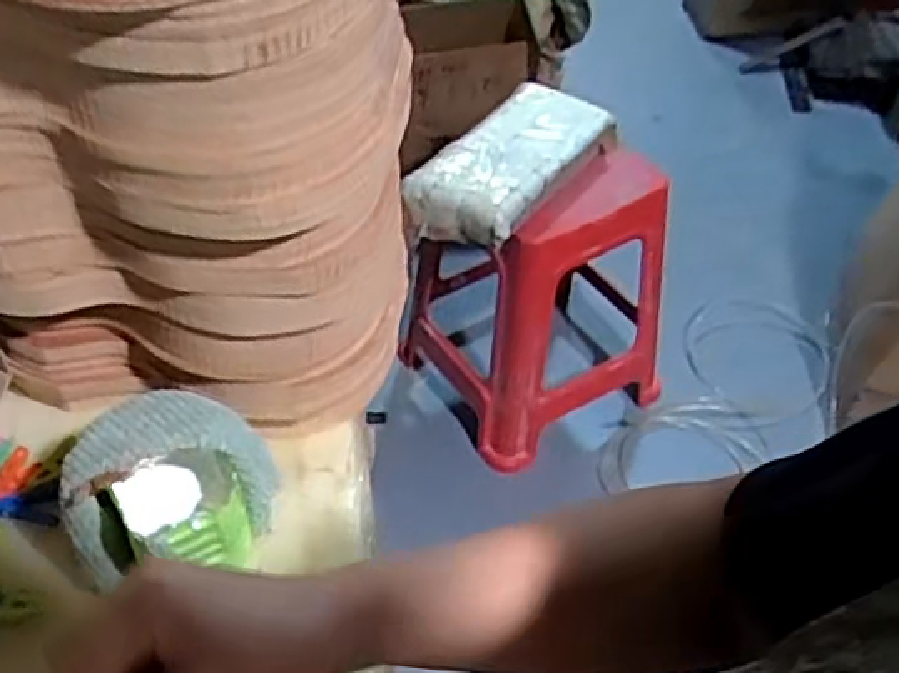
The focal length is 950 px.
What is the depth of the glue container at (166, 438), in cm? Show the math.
Opposite edges: (61, 519), (272, 454)
Physical size ≈ 15.0 cm
Apparent size = √((272 − 61)² + (519 − 454)²) = 221 px
Depth = focal length × physical size ÷ apparent size = 950 × 15.0 ÷ 221 = 64.5 cm
